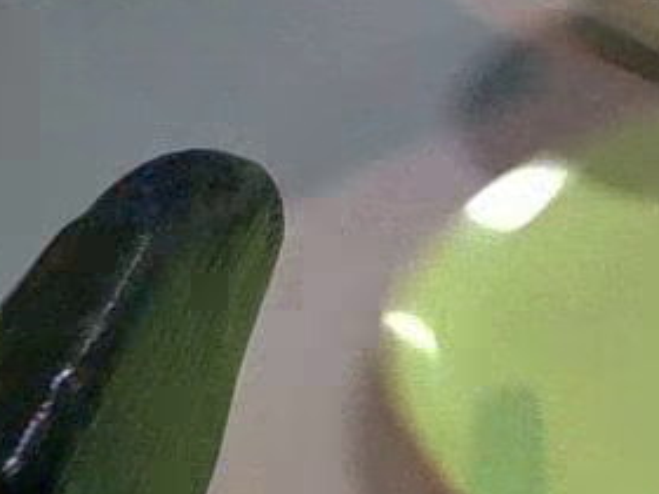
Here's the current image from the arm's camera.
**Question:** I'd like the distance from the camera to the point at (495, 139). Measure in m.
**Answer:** 0.354 metres

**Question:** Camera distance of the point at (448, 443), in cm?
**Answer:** 23.8 centimetres

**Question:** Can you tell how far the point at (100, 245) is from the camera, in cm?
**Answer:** 8.0 centimetres

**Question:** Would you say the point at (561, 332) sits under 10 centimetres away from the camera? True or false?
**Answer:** false

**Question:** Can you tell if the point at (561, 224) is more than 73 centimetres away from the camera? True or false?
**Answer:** false

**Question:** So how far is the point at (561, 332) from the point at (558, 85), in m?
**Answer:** 0.143 metres

